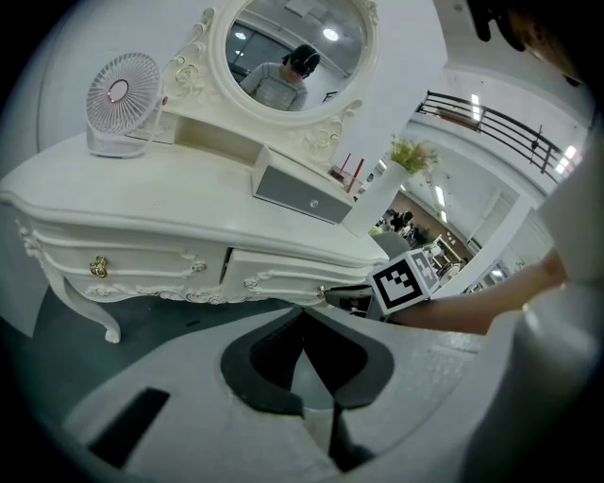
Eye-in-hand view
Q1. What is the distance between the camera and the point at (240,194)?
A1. 24.8 centimeters

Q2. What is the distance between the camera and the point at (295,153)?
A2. 49.1 centimeters

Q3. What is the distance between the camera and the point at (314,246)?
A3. 24.9 centimeters

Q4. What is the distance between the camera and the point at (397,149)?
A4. 31.5 centimeters

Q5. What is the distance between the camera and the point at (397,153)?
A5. 31.6 centimeters

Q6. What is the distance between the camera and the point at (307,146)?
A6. 48.9 centimeters

